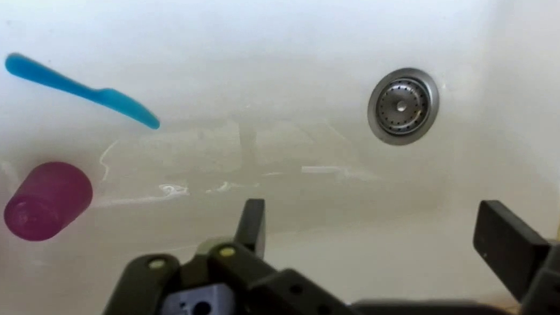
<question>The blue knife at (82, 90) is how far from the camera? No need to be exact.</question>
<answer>467 millimeters</answer>
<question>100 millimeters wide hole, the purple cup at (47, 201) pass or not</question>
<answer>Yes</answer>
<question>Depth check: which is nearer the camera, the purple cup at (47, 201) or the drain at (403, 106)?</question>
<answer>The purple cup</answer>
